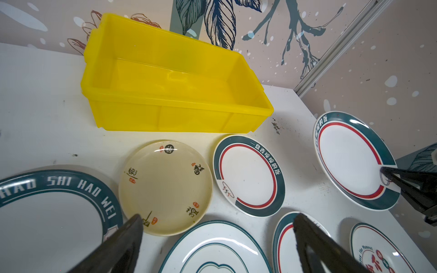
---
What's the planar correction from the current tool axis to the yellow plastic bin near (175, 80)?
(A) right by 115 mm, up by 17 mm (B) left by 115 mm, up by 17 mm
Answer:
B
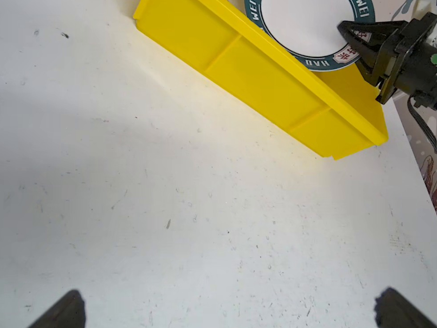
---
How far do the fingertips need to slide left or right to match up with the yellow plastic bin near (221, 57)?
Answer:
Left by 5 mm.
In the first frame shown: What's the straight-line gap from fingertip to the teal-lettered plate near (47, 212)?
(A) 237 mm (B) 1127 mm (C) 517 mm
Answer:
A
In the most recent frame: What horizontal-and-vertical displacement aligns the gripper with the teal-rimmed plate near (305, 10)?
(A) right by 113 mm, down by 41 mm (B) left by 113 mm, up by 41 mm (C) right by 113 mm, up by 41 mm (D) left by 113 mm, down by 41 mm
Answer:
C
